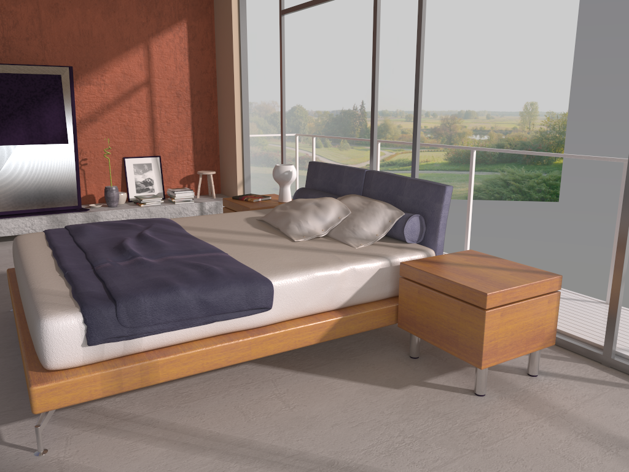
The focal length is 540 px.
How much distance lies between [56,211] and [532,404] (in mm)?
5324

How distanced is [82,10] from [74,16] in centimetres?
12

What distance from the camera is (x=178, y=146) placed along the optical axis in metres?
7.07

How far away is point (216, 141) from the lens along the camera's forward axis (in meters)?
7.32

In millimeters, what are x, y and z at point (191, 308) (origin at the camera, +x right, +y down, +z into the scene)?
(-568, 333, 2513)

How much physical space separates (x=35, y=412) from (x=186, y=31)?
18.7 ft

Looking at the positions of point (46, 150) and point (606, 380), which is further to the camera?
point (46, 150)

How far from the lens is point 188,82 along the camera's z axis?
6975 mm

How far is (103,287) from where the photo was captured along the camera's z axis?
2.57m

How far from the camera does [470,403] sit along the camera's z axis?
2661 millimetres

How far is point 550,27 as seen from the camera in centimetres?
2128

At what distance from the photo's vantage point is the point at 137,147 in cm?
681

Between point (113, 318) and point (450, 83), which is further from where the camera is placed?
point (450, 83)

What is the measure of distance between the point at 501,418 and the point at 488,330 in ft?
1.33

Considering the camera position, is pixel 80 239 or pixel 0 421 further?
pixel 80 239

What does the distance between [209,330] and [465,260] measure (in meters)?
1.47

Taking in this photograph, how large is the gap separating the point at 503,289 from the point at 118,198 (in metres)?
5.07

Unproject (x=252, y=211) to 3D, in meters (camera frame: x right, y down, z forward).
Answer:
(-0.52, -0.20, 4.54)

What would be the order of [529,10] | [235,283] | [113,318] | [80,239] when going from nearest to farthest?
[113,318] → [235,283] → [80,239] → [529,10]

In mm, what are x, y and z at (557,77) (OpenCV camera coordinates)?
(9652, -6284, 21642)

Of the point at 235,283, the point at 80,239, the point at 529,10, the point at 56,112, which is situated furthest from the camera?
the point at 529,10

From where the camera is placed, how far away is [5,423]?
249 centimetres

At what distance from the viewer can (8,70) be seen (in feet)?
18.4
